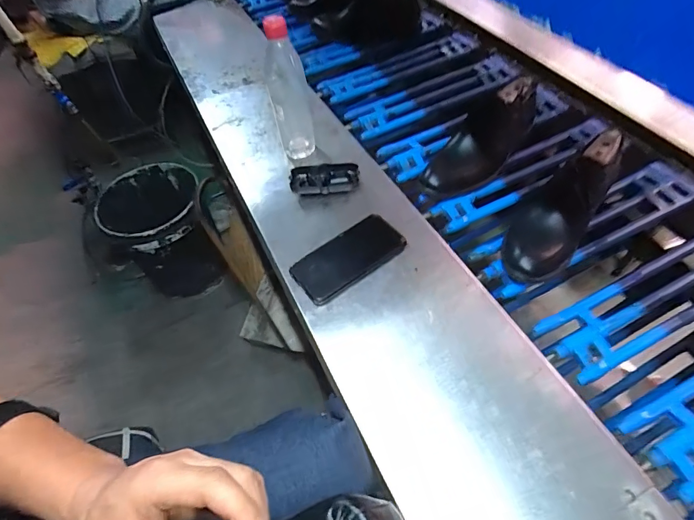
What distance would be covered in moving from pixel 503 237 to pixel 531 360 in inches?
8.12

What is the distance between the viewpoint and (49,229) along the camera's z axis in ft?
5.44

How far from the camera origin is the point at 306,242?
74.4 cm

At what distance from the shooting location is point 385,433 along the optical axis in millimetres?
457

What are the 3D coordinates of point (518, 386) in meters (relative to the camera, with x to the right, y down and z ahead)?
(0.196, 0.145, 0.477)

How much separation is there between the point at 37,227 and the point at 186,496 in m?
1.89

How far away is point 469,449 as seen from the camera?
441 mm

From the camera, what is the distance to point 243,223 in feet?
5.08

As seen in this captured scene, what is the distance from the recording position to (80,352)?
144.3 cm

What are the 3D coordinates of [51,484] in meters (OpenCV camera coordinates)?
(-0.197, 0.150, 0.277)

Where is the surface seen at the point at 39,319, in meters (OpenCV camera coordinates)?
(-1.131, 0.221, 1.531)

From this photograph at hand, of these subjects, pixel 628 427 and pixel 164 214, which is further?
pixel 164 214

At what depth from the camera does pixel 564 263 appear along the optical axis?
0.58 metres

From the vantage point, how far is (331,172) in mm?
691

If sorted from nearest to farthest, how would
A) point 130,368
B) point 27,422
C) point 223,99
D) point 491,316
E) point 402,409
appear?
1. point 27,422
2. point 402,409
3. point 491,316
4. point 223,99
5. point 130,368

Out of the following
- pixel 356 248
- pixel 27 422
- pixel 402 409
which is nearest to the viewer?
pixel 27 422

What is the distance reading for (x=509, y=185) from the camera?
28.32 inches

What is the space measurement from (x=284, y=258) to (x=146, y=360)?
35.72 inches

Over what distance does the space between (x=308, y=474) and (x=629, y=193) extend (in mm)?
685

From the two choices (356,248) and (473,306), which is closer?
(473,306)

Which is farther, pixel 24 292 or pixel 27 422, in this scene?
pixel 24 292

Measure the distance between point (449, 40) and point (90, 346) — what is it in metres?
1.48

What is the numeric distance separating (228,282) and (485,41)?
1.08m
